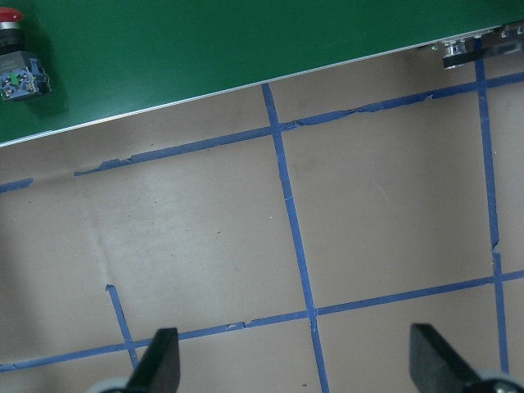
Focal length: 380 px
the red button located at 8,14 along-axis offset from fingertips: 8 inches
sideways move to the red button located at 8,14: 10 inches left
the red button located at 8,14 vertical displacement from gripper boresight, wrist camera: 8 inches up
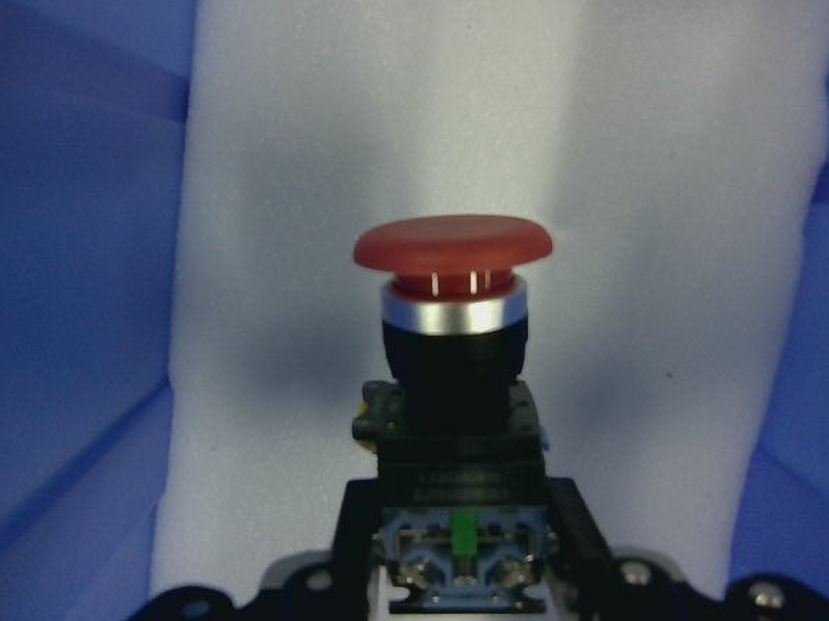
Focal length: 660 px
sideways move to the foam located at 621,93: 2 inches right
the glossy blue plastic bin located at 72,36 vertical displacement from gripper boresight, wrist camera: 4 inches up
